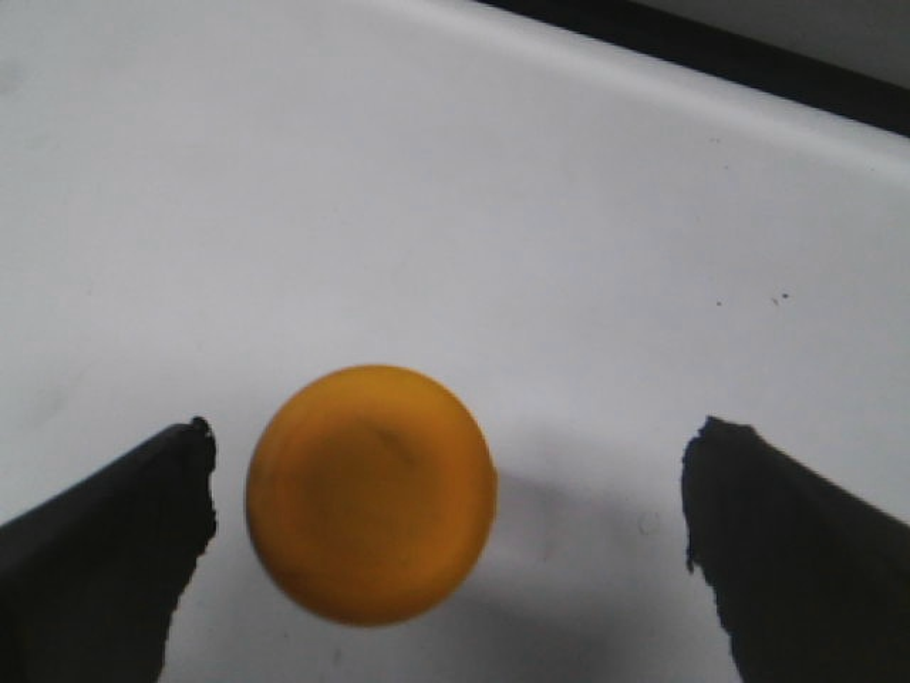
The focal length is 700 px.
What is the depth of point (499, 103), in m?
0.22
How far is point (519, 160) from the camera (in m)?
0.21
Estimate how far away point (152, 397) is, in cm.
18.2
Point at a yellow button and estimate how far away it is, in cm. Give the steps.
Pixel: (371, 483)
Edge pixels: (371, 366), (371, 623)
Apparent span = 623 − 366 = 257 px
Actual span ≈ 3.8 cm
Distance from the camera = focal length × actual span / apparent span = 700 × 3.8 / 257 = 10.4 cm
